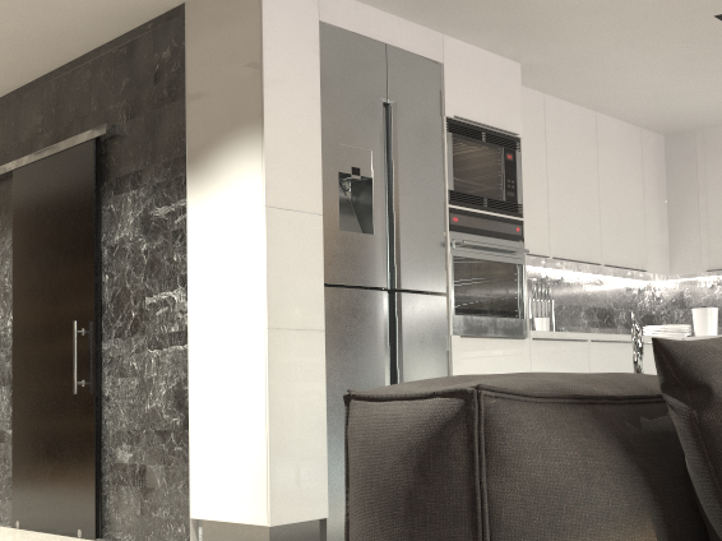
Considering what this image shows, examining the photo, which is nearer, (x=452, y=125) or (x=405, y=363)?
(x=405, y=363)

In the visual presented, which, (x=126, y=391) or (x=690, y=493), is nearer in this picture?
(x=690, y=493)

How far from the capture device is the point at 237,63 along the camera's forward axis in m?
5.00

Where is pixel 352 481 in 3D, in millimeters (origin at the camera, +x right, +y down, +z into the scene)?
(-10, 267, 1426)

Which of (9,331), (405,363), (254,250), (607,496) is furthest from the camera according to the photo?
(9,331)

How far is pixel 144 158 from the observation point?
18.4 ft

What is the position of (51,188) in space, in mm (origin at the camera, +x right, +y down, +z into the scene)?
(-1631, -436, 6317)

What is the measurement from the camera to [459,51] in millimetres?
5860

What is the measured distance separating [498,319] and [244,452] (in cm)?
171

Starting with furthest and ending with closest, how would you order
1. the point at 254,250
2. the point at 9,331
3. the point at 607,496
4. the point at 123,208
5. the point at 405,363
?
the point at 9,331
the point at 123,208
the point at 405,363
the point at 254,250
the point at 607,496

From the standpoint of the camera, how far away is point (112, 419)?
226 inches

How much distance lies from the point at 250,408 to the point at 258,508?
16.2 inches

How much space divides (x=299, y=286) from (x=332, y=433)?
66 cm

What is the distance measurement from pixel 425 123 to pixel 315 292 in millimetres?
1182

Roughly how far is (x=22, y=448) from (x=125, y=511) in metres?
1.15

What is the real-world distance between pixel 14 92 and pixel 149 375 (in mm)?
2312

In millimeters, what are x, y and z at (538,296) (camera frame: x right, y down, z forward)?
(1100, 161, 6880)

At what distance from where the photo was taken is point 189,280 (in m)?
5.22

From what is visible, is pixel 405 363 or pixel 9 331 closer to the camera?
pixel 405 363

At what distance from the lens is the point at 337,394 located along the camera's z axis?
16.4ft

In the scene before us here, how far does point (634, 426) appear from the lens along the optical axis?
139cm

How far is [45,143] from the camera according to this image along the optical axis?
6.51 meters

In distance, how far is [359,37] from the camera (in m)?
5.30
